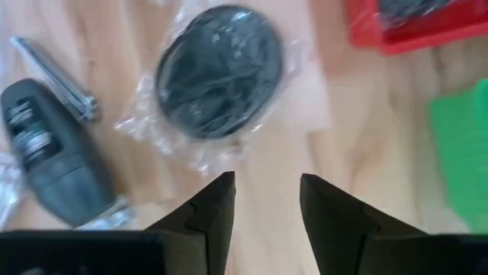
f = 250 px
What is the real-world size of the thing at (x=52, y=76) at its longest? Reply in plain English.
Estimated 8.5 cm.
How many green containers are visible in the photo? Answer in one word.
One
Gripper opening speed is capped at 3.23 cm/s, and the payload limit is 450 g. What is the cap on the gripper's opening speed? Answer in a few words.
3.23 cm/s
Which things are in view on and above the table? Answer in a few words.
Black gripper fingers, dark handheld object, metal tool, bagged black round item, red bin, green bin
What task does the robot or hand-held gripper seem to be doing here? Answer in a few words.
Picking up or sorting small items
